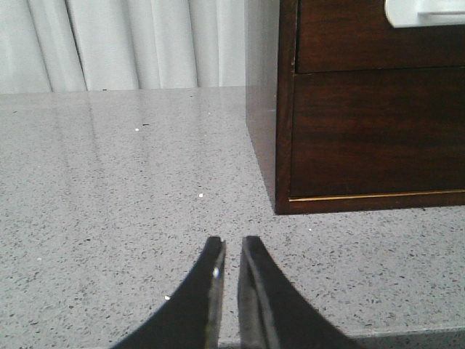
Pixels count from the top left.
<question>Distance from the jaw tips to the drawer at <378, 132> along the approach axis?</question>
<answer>In the gripper's forward direction, the gap from the tips to the drawer at <378, 132> measures 6.3 inches.</answer>
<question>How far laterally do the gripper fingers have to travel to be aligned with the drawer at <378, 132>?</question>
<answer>To line the gripper up with the drawer at <378, 132>, it needs to move 4.4 inches right.</answer>
